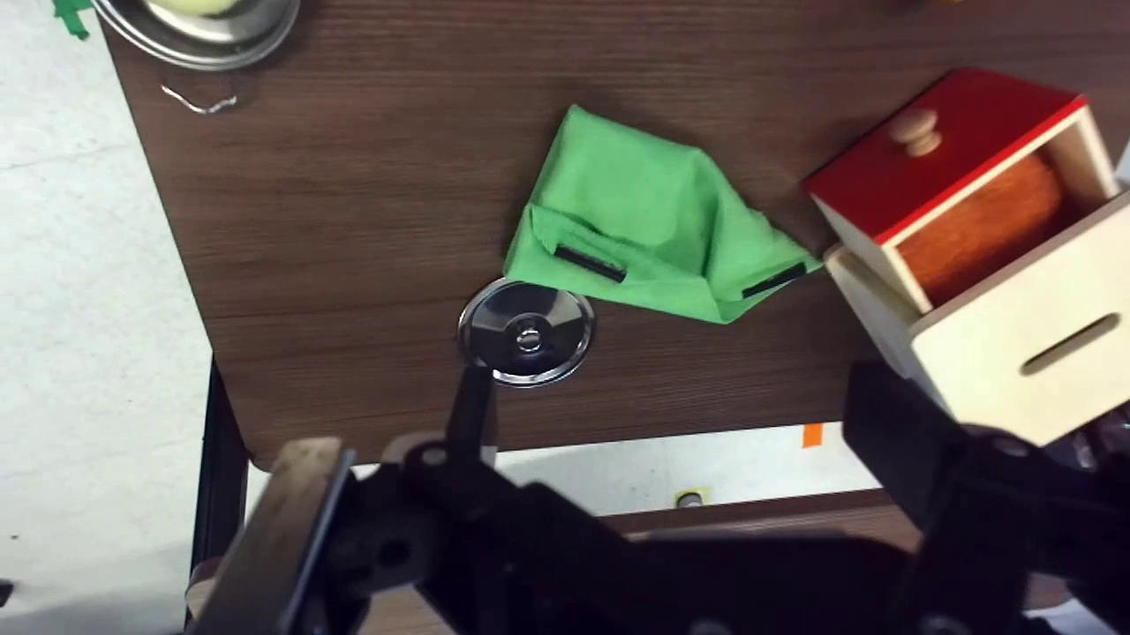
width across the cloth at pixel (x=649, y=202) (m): 0.107
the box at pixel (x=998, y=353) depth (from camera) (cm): 36.4
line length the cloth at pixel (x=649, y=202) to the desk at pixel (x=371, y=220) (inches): 6.8
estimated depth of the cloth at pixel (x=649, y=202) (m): 0.396
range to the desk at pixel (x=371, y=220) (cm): 40.2
